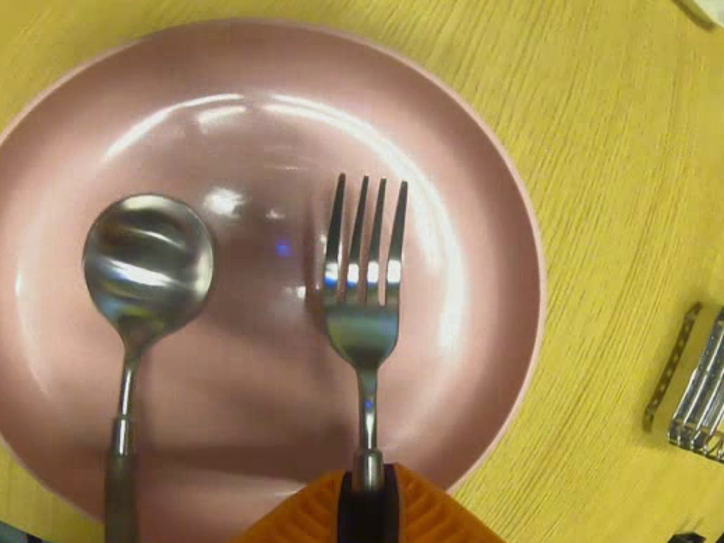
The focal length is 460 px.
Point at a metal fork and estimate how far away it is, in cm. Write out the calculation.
Pixel: (360, 311)
Opposite edges: (327, 331), (397, 336)
Span in the image = √((397 - 327)² + (336 - 331)²) = 70 px
Physical span ≈ 2.1 cm
Distance from the camera = focal length × physical span / span in the image = 460 × 2.1 / 70 = 13.8 cm
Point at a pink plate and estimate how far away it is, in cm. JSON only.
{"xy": [225, 113], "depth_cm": 14.0}
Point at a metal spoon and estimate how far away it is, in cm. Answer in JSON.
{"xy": [149, 246], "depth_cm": 12.4}
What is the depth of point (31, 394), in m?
0.127
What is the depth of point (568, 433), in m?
0.218
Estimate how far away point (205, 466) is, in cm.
15.4
